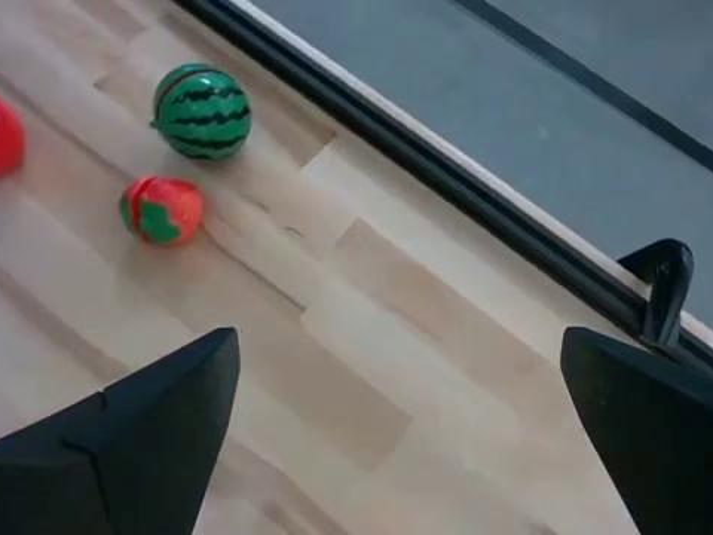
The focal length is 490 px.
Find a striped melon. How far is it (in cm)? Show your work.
Position in the image: (201, 103)
Endpoints: (155, 111), (250, 111)
Apparent size = 250 - 155 = 95 px
True size: about 5.9 cm
Depth = focal length * true size / apparent size = 490 * 5.9 / 95 = 30.4 cm
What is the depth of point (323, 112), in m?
0.372
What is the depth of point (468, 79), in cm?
149.9
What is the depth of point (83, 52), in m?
0.364
